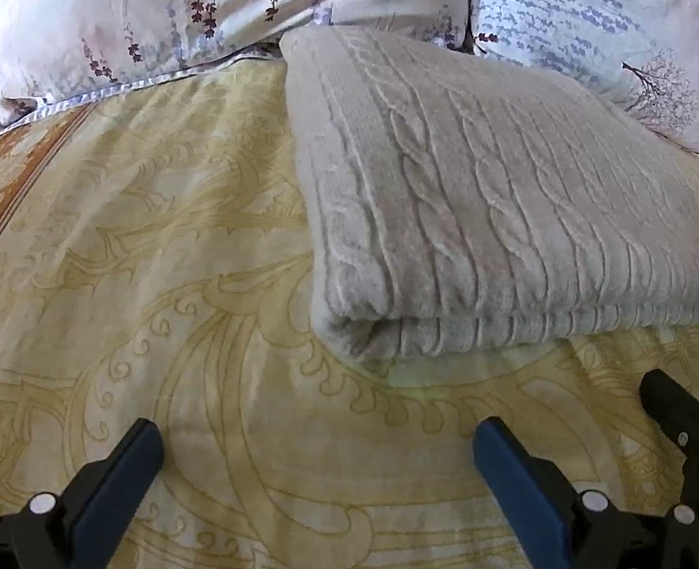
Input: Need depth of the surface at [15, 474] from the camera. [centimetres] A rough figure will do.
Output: 8 centimeters
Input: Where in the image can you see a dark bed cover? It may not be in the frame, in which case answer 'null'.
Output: null
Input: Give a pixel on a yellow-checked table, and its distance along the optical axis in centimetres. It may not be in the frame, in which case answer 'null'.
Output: null
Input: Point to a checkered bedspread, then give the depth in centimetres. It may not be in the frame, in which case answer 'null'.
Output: null
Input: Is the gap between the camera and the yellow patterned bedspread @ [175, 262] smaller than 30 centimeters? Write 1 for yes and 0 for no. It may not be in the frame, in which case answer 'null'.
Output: 1
